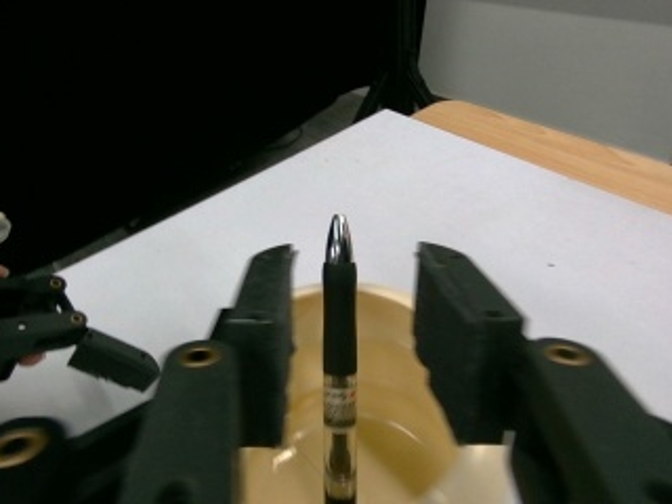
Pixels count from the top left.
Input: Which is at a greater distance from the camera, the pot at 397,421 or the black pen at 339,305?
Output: pot
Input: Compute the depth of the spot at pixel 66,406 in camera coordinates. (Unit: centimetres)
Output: 25.4
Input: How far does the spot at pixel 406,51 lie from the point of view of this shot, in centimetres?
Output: 135.5
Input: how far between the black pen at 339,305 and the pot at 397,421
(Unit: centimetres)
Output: 8.7
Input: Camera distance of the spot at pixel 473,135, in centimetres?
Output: 46.8
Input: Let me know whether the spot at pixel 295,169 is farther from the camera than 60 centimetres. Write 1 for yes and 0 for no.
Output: 0
